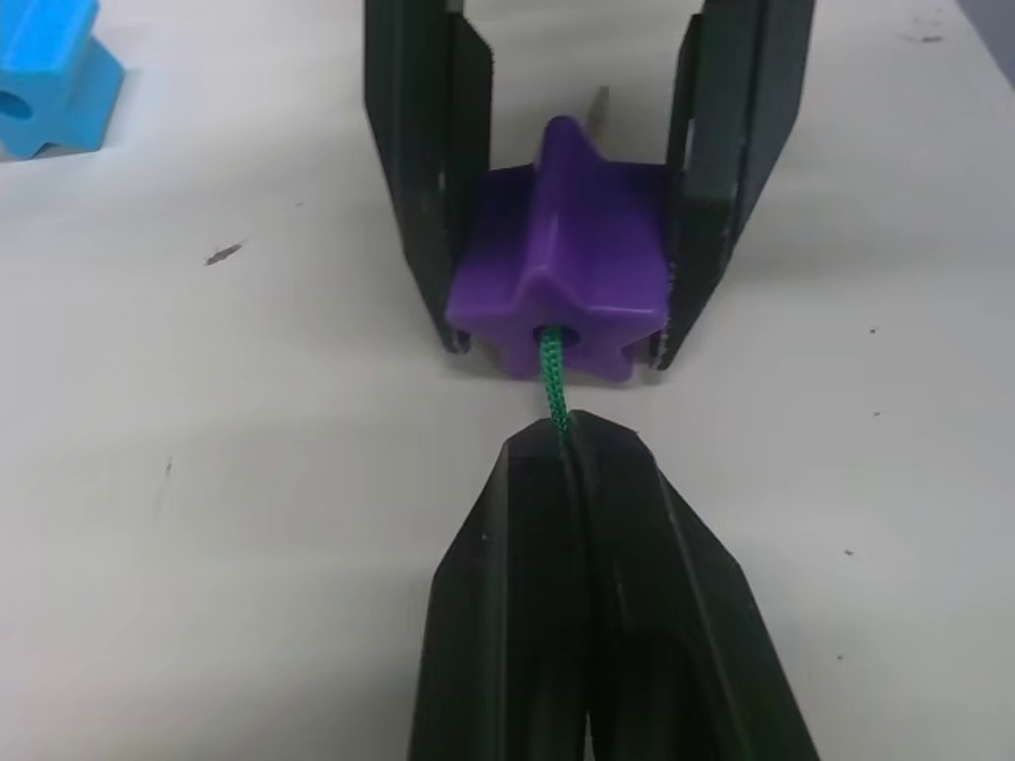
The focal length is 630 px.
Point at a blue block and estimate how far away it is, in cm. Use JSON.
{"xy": [61, 80], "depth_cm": 13.9}
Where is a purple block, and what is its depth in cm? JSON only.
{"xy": [565, 241], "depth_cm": 8.6}
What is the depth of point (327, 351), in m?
0.114
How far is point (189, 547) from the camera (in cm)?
10.1
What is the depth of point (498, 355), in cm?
11.0
